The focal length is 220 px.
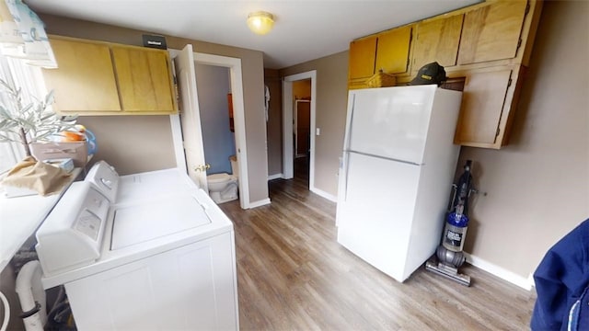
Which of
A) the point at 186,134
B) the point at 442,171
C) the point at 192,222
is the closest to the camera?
the point at 192,222

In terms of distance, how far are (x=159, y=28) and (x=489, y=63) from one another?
2.82m

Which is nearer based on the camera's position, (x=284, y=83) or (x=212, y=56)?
(x=212, y=56)

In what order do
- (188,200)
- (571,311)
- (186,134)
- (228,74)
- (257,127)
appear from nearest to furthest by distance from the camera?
(571,311) → (188,200) → (186,134) → (257,127) → (228,74)

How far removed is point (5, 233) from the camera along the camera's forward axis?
79 centimetres

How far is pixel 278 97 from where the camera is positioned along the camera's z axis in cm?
431

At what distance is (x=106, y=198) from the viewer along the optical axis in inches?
53.3

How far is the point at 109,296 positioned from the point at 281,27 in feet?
7.61

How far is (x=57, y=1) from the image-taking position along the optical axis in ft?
5.11

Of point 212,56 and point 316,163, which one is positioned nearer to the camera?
point 212,56

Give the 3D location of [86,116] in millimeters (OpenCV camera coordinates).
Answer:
(-1909, -451, 1993)

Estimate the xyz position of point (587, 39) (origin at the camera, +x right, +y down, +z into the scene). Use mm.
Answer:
(1872, -808, 1390)

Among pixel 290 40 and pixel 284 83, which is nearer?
pixel 290 40

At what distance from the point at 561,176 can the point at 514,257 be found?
0.76 m

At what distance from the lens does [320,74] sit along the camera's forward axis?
3363 mm

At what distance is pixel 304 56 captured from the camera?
3.26 metres

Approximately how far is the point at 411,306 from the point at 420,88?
5.33ft

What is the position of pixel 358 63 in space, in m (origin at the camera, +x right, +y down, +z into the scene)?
(0.72, -1.15, 2.46)

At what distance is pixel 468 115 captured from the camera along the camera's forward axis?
1712mm

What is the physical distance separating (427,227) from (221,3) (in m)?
2.47

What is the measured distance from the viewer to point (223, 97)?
12.2 feet

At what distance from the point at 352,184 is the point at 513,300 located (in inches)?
59.7

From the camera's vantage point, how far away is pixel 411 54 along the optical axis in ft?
6.54
